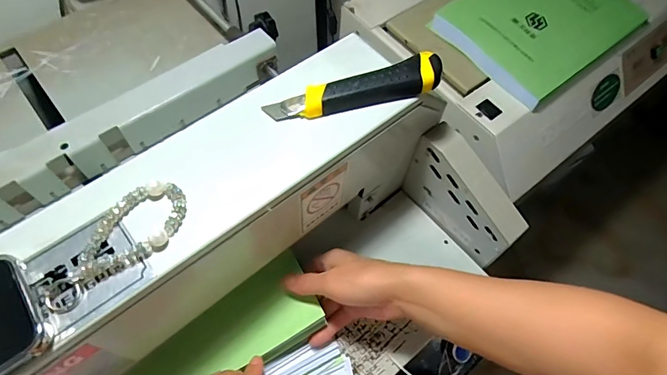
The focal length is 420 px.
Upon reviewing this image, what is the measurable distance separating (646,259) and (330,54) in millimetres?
1622

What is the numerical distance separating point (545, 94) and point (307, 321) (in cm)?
46.9

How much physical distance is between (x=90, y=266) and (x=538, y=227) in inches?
64.05

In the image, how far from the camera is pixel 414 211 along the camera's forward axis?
0.55 metres

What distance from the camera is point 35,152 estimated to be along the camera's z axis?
0.49 meters

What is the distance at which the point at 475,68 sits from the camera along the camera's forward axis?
65.6cm

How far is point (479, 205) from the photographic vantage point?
0.45m

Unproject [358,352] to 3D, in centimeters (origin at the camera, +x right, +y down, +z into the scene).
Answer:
(2.7, 18.0, 45.6)

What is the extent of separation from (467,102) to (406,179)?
174mm

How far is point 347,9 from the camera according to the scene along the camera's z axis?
72.3cm

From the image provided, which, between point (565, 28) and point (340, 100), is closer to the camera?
point (340, 100)

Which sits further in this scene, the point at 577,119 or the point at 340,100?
the point at 577,119

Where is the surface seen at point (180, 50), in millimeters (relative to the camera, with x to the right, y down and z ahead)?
(-246, -219, 672)

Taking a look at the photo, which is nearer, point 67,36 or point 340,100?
point 340,100

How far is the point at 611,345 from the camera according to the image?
0.29 m

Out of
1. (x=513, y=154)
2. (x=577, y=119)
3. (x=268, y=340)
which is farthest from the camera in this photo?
(x=577, y=119)

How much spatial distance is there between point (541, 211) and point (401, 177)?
1.31 meters

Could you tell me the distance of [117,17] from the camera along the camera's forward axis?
2.291 feet

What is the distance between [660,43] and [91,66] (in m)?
0.99

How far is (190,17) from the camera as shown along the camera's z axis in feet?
2.31

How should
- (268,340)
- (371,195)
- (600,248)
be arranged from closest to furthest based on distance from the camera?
(268,340) < (371,195) < (600,248)

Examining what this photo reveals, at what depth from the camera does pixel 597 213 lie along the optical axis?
5.123ft

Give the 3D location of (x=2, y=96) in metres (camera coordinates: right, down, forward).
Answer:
(-0.480, -0.132, 0.606)
